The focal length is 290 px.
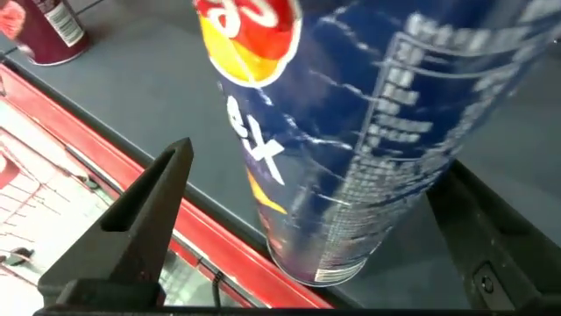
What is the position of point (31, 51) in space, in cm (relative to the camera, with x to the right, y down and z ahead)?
(-25.6, -10.9, 29.7)

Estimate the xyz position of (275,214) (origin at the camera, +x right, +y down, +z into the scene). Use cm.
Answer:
(-0.1, 2.0, 10.2)

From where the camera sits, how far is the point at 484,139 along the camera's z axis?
0.733ft

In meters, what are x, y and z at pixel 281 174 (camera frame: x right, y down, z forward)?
(0.001, 0.005, 0.077)

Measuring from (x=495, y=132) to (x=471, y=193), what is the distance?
18.5 centimetres

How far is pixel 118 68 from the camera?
12.30 inches

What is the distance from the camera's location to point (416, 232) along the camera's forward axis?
0.186 metres

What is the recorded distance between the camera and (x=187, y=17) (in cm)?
36.3

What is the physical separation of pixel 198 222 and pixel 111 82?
0.640 ft

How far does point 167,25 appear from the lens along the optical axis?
1.167 feet

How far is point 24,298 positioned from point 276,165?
4.477 feet

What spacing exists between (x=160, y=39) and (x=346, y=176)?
1.140ft

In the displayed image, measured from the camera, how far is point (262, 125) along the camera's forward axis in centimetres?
6.5

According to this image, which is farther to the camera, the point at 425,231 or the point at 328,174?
the point at 425,231

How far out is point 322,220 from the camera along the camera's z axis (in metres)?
0.086

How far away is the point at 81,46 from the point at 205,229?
266 mm

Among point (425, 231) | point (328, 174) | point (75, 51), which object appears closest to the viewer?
point (328, 174)

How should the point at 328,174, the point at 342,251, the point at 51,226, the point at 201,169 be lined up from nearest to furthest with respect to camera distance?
the point at 328,174
the point at 342,251
the point at 201,169
the point at 51,226

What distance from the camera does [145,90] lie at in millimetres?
293

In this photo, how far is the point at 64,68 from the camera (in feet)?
1.032

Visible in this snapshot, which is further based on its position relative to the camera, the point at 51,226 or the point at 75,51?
the point at 51,226

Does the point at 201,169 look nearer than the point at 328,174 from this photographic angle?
No

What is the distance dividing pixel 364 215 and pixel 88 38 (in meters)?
0.373
